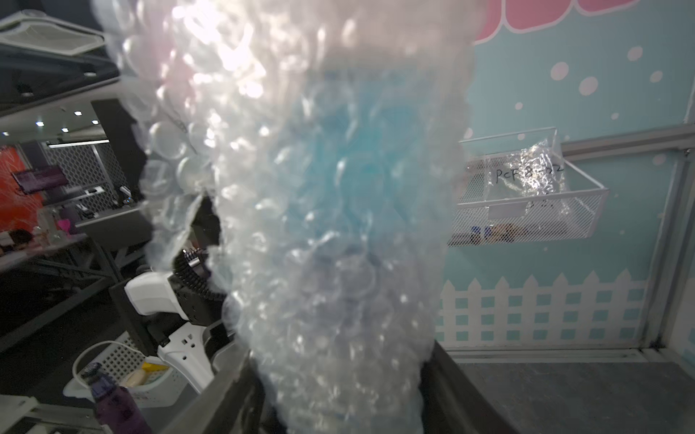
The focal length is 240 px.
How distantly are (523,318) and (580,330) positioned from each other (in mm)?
130

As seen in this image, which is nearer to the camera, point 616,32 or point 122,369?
point 616,32

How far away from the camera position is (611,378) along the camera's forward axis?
0.47 meters

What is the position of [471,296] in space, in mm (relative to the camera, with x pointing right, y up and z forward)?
(316, -197, 594)

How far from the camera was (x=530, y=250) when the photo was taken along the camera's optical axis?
0.54 m

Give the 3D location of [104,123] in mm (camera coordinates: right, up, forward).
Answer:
(-604, 204, 614)

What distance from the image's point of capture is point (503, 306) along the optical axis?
0.59 metres

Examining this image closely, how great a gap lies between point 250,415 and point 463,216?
39.0 cm

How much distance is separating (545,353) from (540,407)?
0.13 m

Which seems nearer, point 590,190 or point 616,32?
point 590,190

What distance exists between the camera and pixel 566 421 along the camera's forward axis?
16.92 inches

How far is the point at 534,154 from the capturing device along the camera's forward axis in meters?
0.41

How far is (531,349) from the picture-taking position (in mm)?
611

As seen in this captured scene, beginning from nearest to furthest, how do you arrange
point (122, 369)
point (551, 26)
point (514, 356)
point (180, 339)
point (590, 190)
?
point (590, 190)
point (180, 339)
point (551, 26)
point (514, 356)
point (122, 369)

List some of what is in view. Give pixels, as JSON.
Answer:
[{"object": "blue bottle", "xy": [349, 169]}]

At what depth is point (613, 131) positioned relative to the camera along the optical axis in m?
0.44

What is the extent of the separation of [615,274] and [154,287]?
0.86m

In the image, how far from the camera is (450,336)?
641 millimetres
